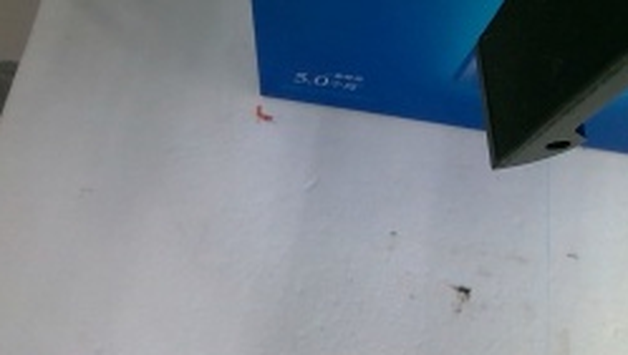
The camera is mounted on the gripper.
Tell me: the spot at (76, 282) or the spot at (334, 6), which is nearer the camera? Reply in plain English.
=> The nearer one is the spot at (334, 6).
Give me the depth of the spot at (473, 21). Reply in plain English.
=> 20.9 cm or so.
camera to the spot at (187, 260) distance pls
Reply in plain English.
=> 27.0 cm or so.
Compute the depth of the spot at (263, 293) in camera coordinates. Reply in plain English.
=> That's 26.7 cm.
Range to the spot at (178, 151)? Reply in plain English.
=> Somewhere near 28.6 cm.
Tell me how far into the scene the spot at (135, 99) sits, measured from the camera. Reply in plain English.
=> Roughly 29.4 cm.
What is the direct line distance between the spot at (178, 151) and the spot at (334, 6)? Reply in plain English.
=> Somewhere around 12.2 cm.
